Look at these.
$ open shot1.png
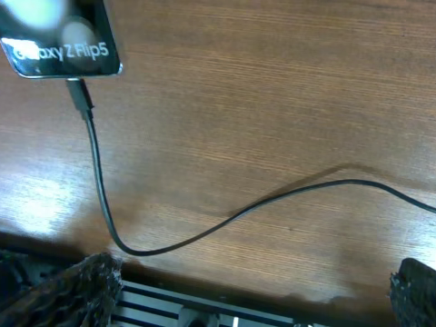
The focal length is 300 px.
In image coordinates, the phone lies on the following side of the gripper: left.
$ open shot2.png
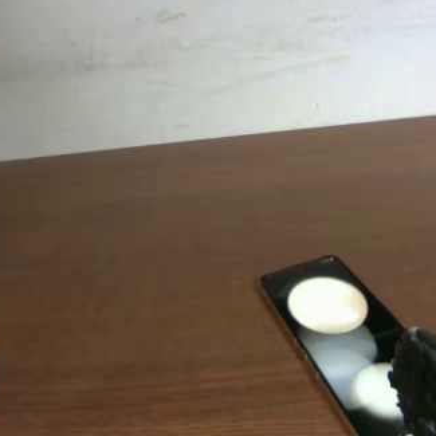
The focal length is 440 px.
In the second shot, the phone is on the right.
